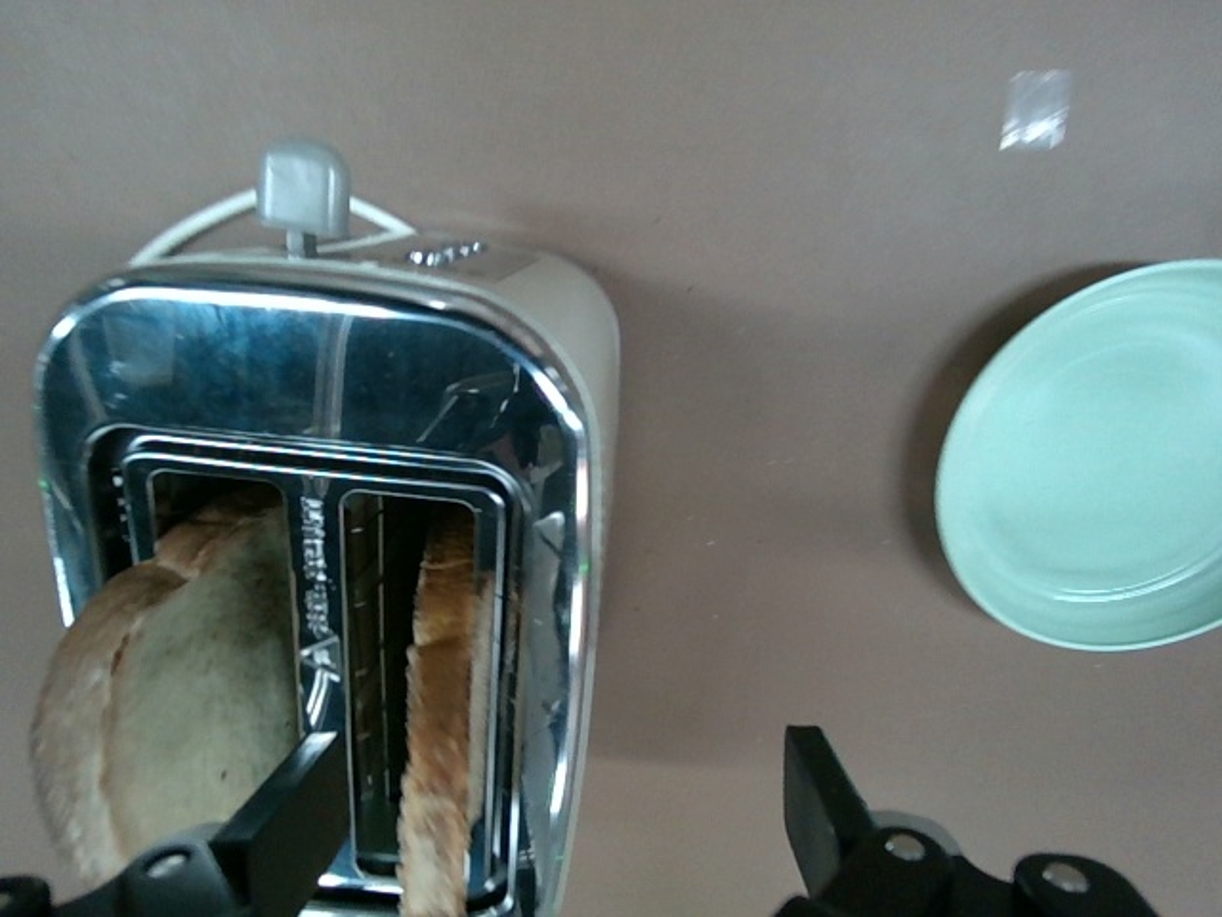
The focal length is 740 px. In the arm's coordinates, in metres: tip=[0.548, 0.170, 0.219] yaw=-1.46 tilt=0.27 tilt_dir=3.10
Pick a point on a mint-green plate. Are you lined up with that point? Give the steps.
Mint-green plate: pixel (1079, 469)
Where the gripper would land: (587, 626)
Offset right in the picture ≈ 0.234 m
Offset up in the picture ≈ -0.018 m (measured in the arm's xy plane; from this camera angle, the point appears above the landing spot)
Picture right, in the arm's axes = (cos(yaw), sin(yaw)) = (cos(-1.46), sin(-1.46)) = (0.111, -0.994)
Picture up, in the arm's axes = (-sin(yaw), cos(yaw)) = (0.994, 0.111)
Move = offset right × picture right + offset up × picture up = 0.234 × (0.111, -0.994) + (-0.018) × (0.994, 0.111) = (0.008, -0.235) m
Target = tip + move = (0.548, 0.170) + (0.008, -0.235) = (0.556, -0.065) m
Length of the move = √(0.008² + (-0.235)²) = 0.235 m
Lined up (within 0.02 m)? 0.235 ≥ 0.02, so no
